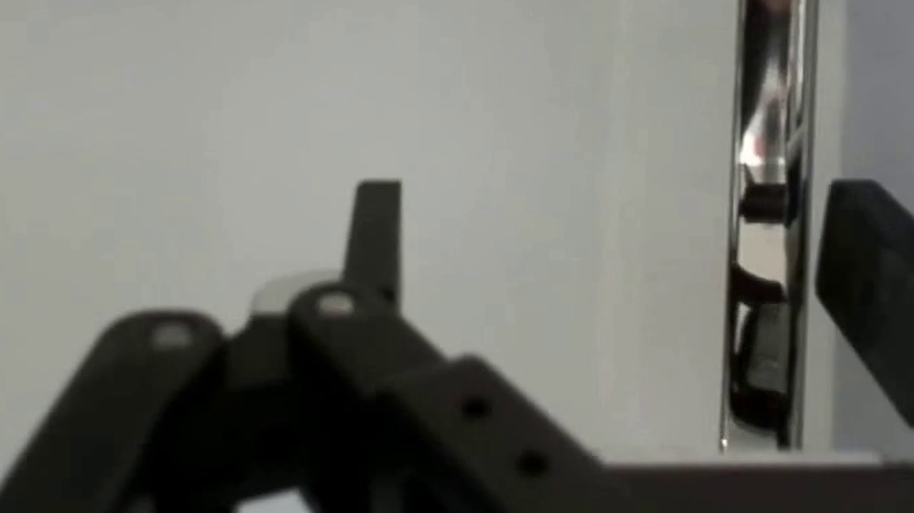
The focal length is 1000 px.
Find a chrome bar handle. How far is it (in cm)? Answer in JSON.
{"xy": [774, 80], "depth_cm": 17.9}
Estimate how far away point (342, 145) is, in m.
0.246
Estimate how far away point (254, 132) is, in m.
0.256
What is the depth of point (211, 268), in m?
0.259
